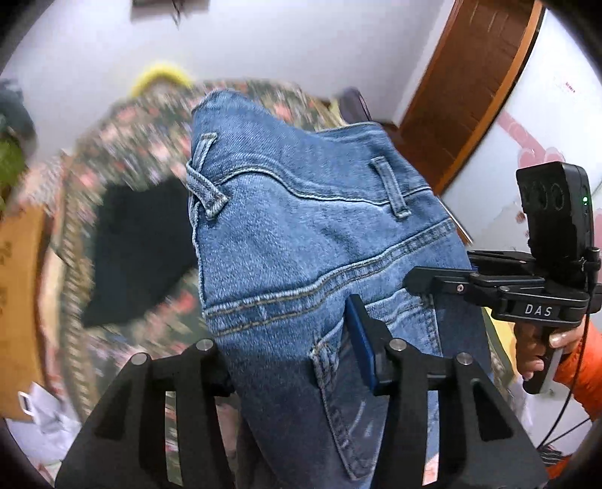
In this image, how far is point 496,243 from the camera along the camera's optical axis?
2.757 feet

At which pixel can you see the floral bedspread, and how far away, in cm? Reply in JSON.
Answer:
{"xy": [113, 151], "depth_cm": 36.4}

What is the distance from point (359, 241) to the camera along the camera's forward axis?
128 millimetres

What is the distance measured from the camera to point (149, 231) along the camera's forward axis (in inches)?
12.84

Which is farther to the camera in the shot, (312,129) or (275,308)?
(312,129)

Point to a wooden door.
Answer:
[478, 75]

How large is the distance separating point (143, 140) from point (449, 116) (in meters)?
2.107

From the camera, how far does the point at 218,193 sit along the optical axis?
0.087m

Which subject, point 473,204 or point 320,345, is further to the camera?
point 473,204

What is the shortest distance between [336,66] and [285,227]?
176.4 centimetres

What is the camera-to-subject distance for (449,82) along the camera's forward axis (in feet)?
4.308

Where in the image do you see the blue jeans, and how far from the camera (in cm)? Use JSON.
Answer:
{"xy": [301, 241], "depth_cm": 10.1}

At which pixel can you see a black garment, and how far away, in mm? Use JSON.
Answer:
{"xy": [139, 248], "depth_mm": 308}

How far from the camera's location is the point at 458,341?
129 millimetres

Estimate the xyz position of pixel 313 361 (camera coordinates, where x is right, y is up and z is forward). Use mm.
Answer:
(4, -46, 82)

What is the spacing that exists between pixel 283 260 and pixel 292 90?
642 mm

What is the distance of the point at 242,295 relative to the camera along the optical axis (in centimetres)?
7.7

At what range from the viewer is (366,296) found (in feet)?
0.399

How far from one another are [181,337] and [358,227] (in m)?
0.215

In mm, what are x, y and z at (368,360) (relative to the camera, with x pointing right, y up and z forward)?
(23, -41, 71)

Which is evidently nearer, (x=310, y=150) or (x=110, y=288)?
(x=310, y=150)
